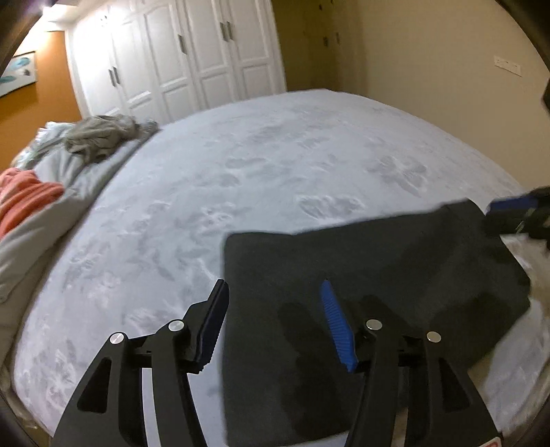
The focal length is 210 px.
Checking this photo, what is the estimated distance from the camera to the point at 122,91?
1427 mm

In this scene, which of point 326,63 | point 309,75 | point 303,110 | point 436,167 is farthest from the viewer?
point 309,75

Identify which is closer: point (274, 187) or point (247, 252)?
point (247, 252)

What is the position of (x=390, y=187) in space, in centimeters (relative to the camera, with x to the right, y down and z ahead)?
(18.5, -7.1, 30.5)

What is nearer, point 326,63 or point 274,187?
point 274,187

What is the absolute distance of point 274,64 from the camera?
166.7 cm

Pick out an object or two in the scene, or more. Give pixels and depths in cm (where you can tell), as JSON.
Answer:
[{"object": "beige wall", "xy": [430, 69]}, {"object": "light grey duvet", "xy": [41, 227]}, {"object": "grey garment", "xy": [103, 136]}, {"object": "pale blue-grey bed", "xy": [275, 155], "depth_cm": 45.8}, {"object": "orange cloth", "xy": [24, 199]}]

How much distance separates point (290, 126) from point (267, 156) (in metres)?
0.239

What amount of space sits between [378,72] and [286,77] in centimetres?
205.2

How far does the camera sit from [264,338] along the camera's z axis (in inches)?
6.34

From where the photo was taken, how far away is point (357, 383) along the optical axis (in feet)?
0.394

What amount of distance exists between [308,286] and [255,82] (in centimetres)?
223.2

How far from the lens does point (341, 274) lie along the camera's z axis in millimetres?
191

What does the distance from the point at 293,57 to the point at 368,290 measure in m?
4.507

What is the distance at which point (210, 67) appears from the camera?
1560 millimetres

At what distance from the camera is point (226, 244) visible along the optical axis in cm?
25.0

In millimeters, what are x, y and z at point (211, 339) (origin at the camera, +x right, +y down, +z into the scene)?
(-27, 45, 78)

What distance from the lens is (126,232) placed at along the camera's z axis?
342 millimetres
